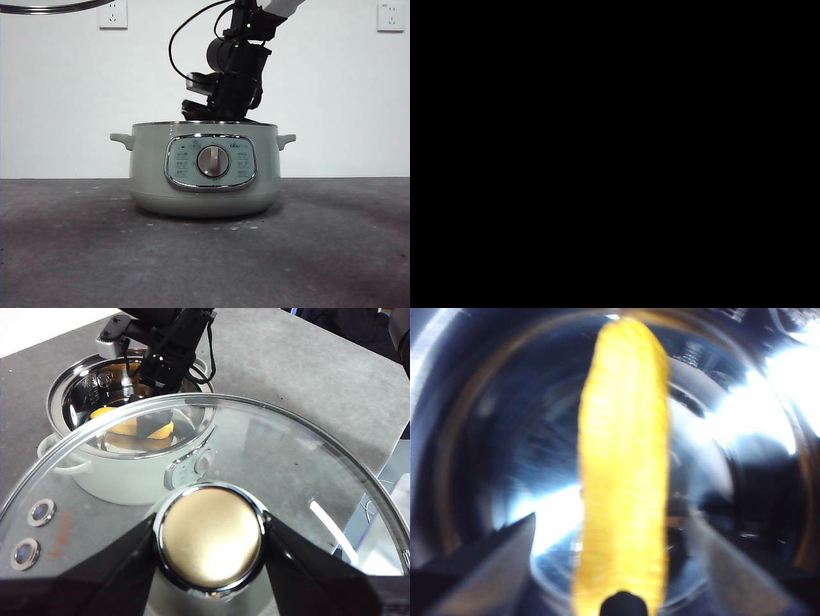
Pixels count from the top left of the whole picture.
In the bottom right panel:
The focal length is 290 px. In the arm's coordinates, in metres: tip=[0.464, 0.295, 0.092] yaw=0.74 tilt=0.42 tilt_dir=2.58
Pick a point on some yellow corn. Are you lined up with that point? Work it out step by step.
Yellow corn: pixel (624, 469)
Going straight down, the gripper lands at: (619, 517)
Offset right in the image ≈ 0.003 m
Offset up in the image ≈ 0.022 m
Image right, in the arm's axes = (cos(yaw), sin(yaw)) = (cos(0.74), sin(0.74)) = (0.738, 0.674)
Image up, in the arm's axes = (-sin(yaw), cos(yaw)) = (-0.674, 0.738)
Move = offset right × image right + offset up × image up = 0.003 × (0.738, 0.674) + 0.022 × (-0.674, 0.738) = (-0.013, 0.018) m
New position = tip + move = (0.464, 0.295) + (-0.013, 0.018) = (0.451, 0.313) m
Length of the move = √((-0.013)² + 0.018²) = 0.022 m
Lined up (within 0.02 m)? 0.022 ≥ 0.02, so no
